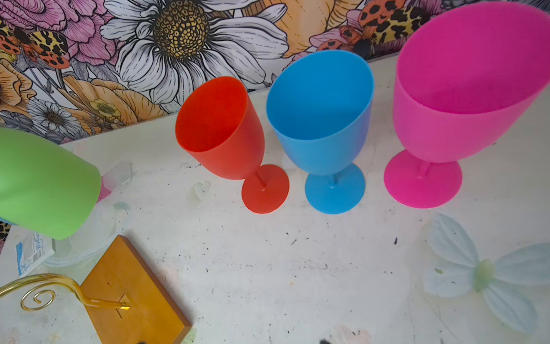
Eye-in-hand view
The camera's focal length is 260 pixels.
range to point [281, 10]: 0.40 m
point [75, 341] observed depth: 0.37 m
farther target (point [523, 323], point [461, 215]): point [461, 215]
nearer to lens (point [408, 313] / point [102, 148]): point [408, 313]
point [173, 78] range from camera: 0.49 m
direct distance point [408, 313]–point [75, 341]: 0.51 m
